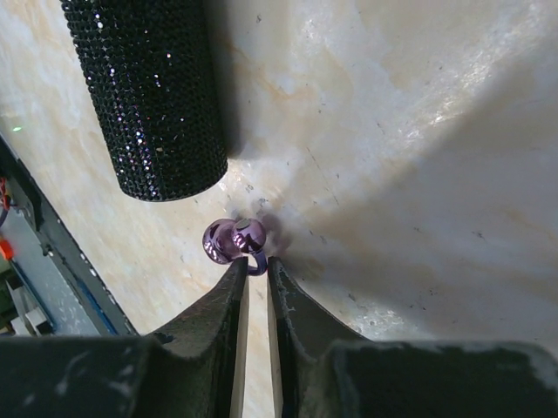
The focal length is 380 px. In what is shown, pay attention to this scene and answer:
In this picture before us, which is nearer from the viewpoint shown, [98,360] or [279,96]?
[98,360]

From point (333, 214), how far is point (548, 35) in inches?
2.70

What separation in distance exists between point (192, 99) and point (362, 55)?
0.050m

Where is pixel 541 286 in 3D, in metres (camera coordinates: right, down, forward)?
(0.060, 0.017, 0.086)

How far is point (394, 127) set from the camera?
94 mm

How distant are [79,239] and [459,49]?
0.358 m

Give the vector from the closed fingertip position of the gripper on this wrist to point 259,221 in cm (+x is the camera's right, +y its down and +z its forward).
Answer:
(0.0, -1.7, -0.2)

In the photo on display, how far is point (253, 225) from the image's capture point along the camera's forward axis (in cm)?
14.3

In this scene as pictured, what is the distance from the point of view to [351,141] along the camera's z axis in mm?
104

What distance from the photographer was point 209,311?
0.291 feet

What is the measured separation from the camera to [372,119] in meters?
0.097

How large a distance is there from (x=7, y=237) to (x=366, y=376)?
804 mm

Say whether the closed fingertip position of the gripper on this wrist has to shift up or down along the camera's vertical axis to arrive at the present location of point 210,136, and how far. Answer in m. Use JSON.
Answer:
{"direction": "up", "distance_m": 0.045}

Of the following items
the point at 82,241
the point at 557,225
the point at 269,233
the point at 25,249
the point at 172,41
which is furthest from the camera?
the point at 25,249

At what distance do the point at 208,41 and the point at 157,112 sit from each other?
0.093 feet

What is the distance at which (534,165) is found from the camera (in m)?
0.077

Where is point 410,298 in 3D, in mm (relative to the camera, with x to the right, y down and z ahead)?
(39, 27, 113)

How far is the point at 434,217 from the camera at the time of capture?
0.317 ft

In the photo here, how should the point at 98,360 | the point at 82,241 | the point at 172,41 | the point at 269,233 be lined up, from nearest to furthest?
the point at 98,360, the point at 172,41, the point at 269,233, the point at 82,241

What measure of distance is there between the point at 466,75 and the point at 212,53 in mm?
81

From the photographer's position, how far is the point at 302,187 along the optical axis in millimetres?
124

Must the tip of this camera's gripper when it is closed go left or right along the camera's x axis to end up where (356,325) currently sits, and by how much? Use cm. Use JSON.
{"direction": "right", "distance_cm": 3.5}

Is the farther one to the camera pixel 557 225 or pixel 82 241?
pixel 82 241

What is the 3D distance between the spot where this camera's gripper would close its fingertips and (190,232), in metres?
0.056

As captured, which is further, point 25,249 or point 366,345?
point 25,249

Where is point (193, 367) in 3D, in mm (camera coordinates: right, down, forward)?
(-10, 18, 43)

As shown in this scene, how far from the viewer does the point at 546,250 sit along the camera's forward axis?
0.082m
